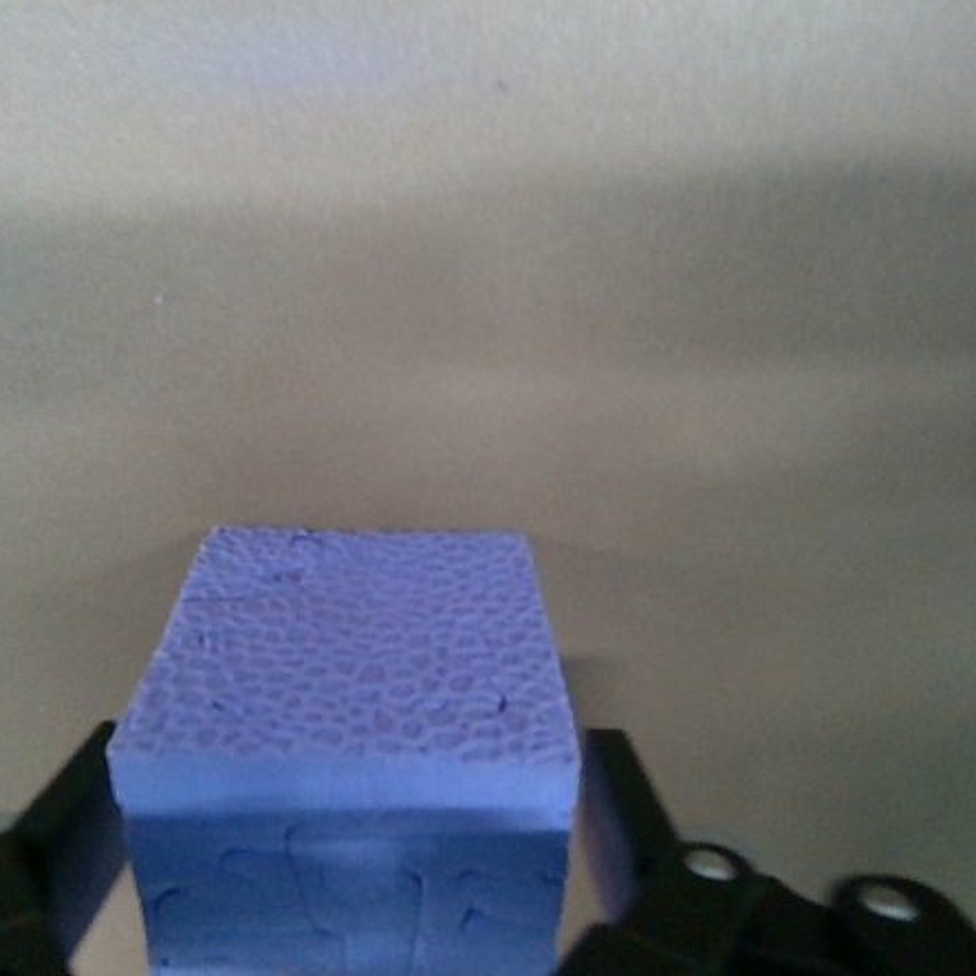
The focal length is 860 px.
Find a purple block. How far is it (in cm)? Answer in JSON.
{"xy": [344, 750], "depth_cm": 10.6}
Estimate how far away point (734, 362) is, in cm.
14.5
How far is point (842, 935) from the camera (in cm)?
9.8
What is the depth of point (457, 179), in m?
0.133
